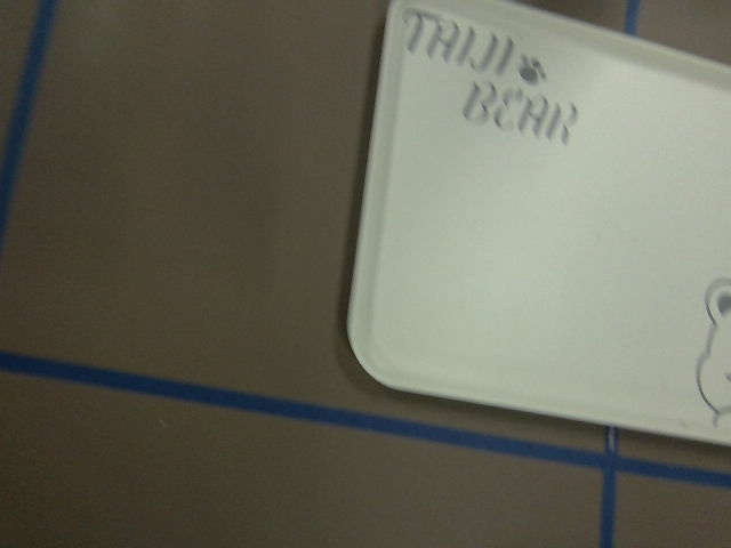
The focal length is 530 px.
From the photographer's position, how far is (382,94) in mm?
356

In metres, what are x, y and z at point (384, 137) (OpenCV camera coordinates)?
(0.012, -0.093, 0.353)

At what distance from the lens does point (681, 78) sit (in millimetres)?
405

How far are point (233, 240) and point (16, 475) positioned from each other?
0.581 feet

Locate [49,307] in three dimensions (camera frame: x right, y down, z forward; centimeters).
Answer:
(-18.4, 1.8, 30.8)

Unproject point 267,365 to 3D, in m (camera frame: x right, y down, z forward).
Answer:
(-0.060, 0.054, 0.323)

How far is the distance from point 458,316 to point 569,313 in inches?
3.09

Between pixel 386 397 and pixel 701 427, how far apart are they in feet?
0.72

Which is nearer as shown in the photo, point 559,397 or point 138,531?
point 138,531

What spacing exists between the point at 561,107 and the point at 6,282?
379 millimetres

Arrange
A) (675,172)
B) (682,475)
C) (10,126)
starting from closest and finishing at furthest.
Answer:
(10,126) < (682,475) < (675,172)

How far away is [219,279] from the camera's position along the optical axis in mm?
326

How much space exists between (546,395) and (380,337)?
11.5cm

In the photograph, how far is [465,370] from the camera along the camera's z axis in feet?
1.11

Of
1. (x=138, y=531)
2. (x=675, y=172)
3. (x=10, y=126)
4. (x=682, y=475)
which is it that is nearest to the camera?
(x=138, y=531)

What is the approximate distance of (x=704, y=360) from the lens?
1.216 ft

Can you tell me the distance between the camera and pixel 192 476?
0.31m

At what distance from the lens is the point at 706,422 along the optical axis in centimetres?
36.1

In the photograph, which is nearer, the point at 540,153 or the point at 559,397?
the point at 559,397

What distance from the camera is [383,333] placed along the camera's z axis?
33.5 centimetres

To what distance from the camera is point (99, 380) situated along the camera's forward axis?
1.005ft

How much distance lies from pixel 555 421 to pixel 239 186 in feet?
0.84
